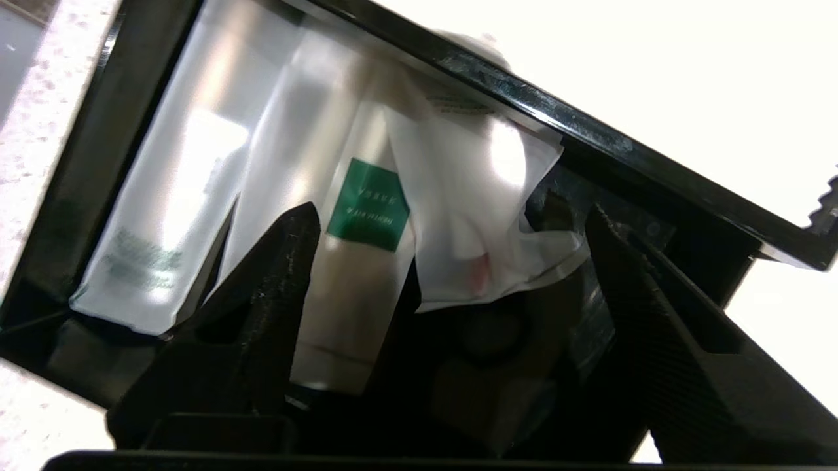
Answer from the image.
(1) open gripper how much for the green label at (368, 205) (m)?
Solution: Approx. 0.025 m.
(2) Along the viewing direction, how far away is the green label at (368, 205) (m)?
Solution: Approx. 0.150 m.
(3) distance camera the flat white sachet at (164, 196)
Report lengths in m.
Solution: Approx. 0.151 m.
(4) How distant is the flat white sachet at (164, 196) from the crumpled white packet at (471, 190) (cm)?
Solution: Approx. 10.9 cm.
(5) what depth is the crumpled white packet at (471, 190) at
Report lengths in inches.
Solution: Approx. 5.5 in.
